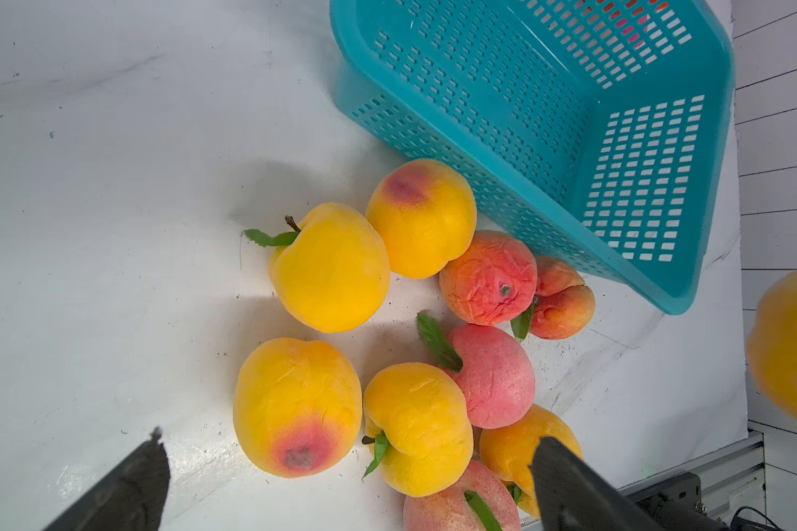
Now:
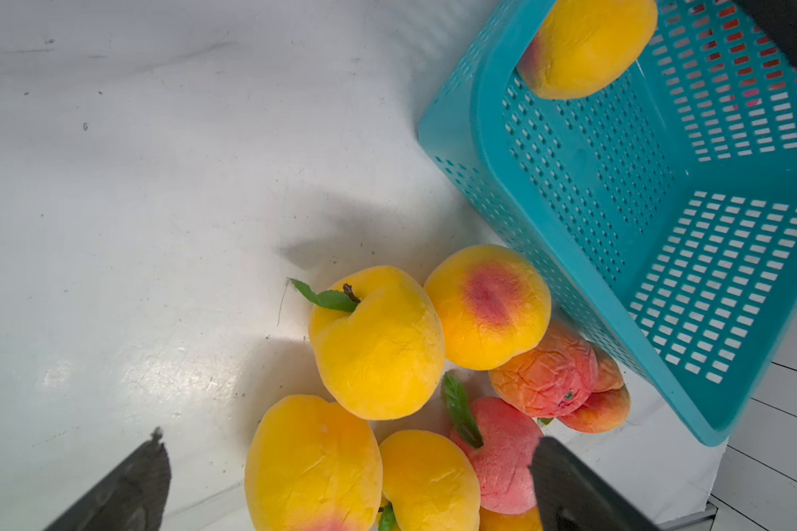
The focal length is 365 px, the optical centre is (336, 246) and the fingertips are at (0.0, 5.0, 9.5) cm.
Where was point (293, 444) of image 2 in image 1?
[266, 364]
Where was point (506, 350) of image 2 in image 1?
[442, 247]
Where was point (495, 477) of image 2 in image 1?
[477, 386]
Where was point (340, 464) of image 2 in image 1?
[311, 372]
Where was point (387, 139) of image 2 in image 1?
[310, 111]
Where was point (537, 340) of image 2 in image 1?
[468, 233]
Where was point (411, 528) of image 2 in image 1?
[400, 438]
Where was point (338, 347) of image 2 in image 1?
[290, 271]
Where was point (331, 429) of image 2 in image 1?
[301, 350]
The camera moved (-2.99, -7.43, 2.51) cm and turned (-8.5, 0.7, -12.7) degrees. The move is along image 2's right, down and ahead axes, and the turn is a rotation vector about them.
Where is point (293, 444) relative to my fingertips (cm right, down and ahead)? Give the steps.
In image 1: (266, 364)
Lens distortion: small
Corrected for the turn = (266, 364) rotated by (8.5, -0.7, 12.7) degrees = (246, 289)
Parallax in y = 289 - 444 = -155 px
Pixels from centre = 289 - 246 = 43 px
Depth = (focal length · move down - pixels from centre · move ahead) / parallax = (365 · (-7.43) - 43 · 2.51) / (-155) = (-2711.95 - 107.93) / (-155) = -2819.88 / (-155) = 18.2 cm
Right of the camera ≈ -2.2 cm
Down from the camera ≈ 9.3 cm
From the fingertips = (right, down, depth) - fingertips = (-2.2, 9.3, 18.2) - (0.0, 5.0, 9.5) = (-2.2, 4.3, 8.7) cm
Between the fingers? no
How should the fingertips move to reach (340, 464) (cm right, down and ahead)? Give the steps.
In image 1: (311, 372)
Lens distortion: small
Corrected for the turn = (311, 372) rotated by (8.5, -0.7, 12.7) degrees = (287, 306)
Parallax in y = 306 - 464 = -158 px
Pixels from centre = 306 - 246 = 60 px
Depth = (focal length · move down - pixels from centre · move ahead) / parallax = (365 · (-7.43) - 60 · 2.51) / (-158) = (-2711.95 - 150.6) / (-158) = -2862.55 / (-158) = 18.1 cm
Right of the camera ≈ 0.2 cm
Down from the camera ≈ 10.2 cm
From the fingertips = (right, down, depth) - fingertips = (0.2, 10.2, 18.1) - (0.0, 5.0, 9.5) = (0.2, 5.2, 8.6) cm
Between the fingers? no
